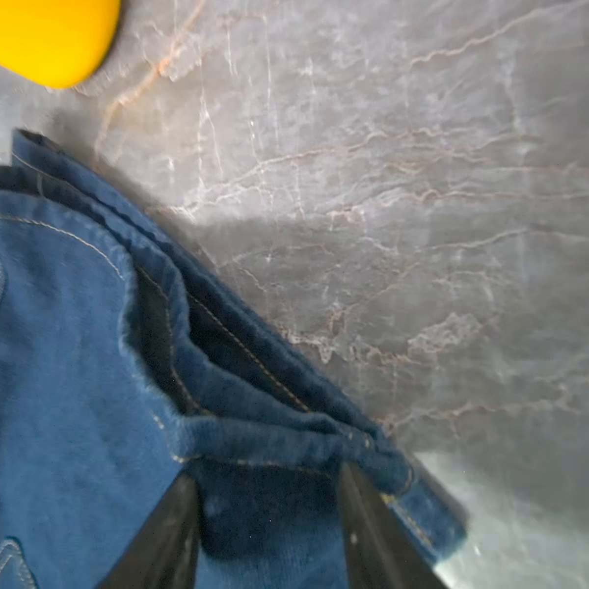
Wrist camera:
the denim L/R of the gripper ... Left.
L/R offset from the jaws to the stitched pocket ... Left 6.8 inches.
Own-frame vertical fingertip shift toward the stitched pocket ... Down.
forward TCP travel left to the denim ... 2.5 inches.
